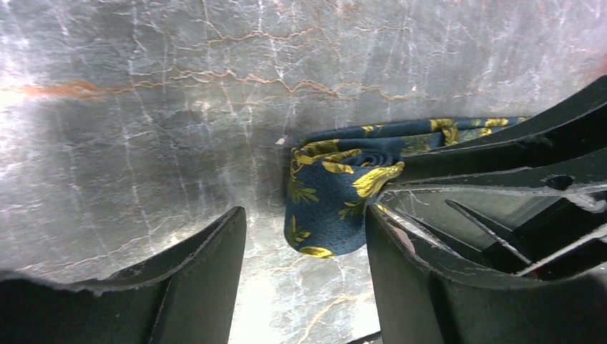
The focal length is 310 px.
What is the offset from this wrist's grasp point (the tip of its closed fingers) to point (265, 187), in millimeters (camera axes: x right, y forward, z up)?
(-21, 15, 11)

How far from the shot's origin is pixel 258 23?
134mm

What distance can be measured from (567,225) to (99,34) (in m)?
0.21

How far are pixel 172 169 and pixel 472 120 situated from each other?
0.24 meters

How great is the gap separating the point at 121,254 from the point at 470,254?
17.2cm

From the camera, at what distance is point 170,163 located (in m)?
0.13

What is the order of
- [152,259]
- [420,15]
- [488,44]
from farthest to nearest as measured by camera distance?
1. [488,44]
2. [420,15]
3. [152,259]

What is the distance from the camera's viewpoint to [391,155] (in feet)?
0.60

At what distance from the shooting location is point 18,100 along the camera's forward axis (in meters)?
0.10

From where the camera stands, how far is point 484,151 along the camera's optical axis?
0.16 m

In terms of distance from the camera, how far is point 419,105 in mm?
218

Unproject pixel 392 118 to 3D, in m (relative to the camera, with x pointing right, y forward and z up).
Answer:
(0.056, 0.205, 0.036)

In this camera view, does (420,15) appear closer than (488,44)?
Yes

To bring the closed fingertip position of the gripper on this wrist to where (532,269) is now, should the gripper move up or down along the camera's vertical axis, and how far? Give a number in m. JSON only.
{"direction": "down", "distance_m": 0.030}

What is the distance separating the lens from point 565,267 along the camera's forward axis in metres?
0.15

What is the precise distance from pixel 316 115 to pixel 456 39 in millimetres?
129

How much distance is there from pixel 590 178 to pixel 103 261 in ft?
0.67

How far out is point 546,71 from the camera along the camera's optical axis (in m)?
0.32

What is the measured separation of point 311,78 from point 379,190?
6.8 centimetres

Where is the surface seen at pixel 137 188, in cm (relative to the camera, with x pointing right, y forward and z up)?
(-7.1, 12.7, -0.6)

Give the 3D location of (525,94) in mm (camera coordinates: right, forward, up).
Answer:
(221, 312, 80)

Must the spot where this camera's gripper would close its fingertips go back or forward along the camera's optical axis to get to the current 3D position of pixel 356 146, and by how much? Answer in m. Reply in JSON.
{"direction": "forward", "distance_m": 0.034}

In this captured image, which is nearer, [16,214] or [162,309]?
[162,309]

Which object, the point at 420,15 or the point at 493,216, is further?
the point at 420,15

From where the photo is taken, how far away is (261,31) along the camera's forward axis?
5.36 inches

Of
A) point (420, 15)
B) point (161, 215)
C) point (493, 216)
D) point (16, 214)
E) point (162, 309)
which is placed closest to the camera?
point (162, 309)

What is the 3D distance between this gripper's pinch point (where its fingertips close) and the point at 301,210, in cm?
0.8
